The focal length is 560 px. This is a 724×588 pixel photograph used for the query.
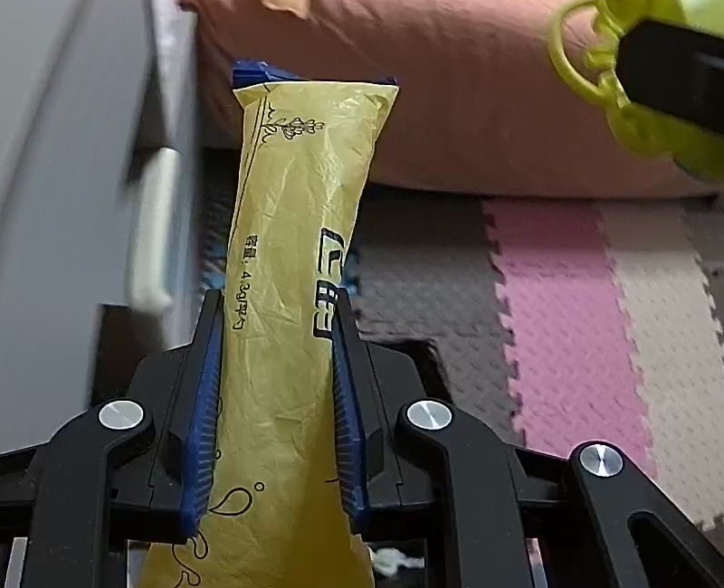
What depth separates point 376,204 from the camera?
1097mm

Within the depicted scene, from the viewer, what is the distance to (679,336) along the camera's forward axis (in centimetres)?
109.5

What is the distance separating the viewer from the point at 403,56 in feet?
2.599

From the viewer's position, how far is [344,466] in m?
0.083

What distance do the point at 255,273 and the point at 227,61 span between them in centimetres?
75.8

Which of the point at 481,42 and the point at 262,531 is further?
the point at 481,42

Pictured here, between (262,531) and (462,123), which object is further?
(462,123)

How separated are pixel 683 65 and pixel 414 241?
99.2 centimetres

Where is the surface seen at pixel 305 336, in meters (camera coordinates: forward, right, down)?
(0.104, -0.010, 0.008)

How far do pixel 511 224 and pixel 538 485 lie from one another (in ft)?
3.646

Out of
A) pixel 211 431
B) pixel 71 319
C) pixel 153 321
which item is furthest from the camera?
pixel 153 321

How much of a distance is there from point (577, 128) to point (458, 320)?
1.382ft

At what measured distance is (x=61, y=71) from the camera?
0.689 feet

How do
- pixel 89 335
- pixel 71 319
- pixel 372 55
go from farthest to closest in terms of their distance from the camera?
pixel 372 55
pixel 89 335
pixel 71 319

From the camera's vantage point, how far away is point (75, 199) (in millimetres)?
260

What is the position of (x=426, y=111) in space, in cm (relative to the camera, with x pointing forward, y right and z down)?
(89.9, 11.3, -30.0)

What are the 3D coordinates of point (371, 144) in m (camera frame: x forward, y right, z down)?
(0.130, 0.003, -0.035)

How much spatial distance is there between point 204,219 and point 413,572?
0.701 m

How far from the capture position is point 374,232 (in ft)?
3.520

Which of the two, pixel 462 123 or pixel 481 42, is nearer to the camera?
pixel 481 42

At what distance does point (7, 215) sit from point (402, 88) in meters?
0.761

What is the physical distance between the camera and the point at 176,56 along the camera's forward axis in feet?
2.069

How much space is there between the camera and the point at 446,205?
1.128 meters
